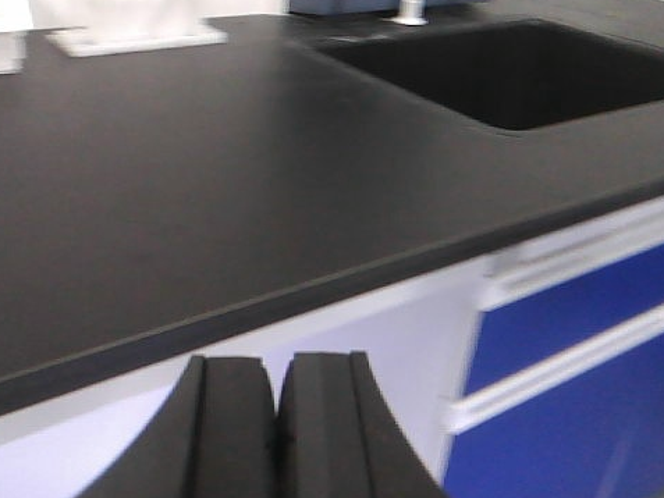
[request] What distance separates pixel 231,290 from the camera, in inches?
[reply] About 17.2 in.
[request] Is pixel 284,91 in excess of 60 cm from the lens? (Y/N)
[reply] Y.
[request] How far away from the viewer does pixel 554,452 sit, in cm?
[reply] About 86.5 cm.
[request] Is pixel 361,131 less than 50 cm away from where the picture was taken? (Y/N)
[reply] N.
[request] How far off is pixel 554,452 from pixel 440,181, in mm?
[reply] About 433 mm.
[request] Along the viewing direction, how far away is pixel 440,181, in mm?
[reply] About 611 mm.
